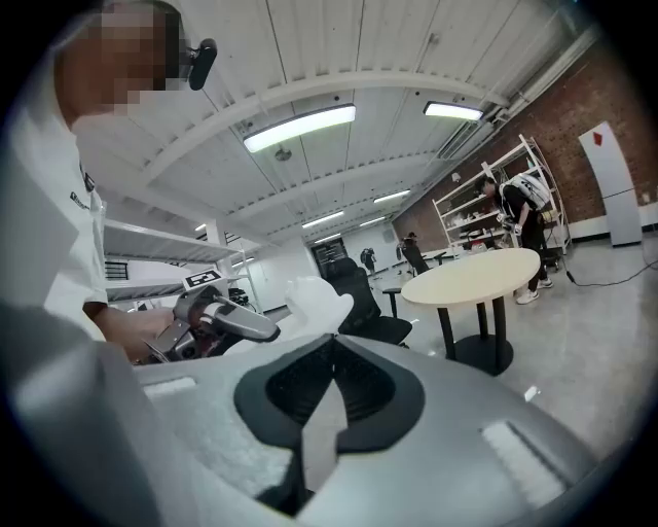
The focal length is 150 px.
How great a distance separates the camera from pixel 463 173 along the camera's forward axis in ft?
9.355

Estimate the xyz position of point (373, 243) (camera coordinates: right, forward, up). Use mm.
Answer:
(1330, 5025, 464)

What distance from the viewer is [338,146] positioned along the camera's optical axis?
6.571 feet

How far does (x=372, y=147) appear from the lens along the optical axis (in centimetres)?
221.5

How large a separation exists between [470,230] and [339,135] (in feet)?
12.021

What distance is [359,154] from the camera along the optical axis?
2323mm

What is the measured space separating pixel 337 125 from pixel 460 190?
3.104m

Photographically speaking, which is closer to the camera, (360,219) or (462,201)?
(462,201)

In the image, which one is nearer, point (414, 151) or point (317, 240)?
point (414, 151)

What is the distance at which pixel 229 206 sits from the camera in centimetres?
241.2

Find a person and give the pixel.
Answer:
(518, 211)

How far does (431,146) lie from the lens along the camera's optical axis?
2.456 meters

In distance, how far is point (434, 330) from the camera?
1.403 meters

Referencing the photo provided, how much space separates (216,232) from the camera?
216.6 cm

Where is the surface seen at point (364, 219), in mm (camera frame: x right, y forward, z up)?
(998, 4864, 1208)

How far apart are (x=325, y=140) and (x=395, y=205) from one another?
142.79 inches

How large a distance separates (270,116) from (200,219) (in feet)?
6.037
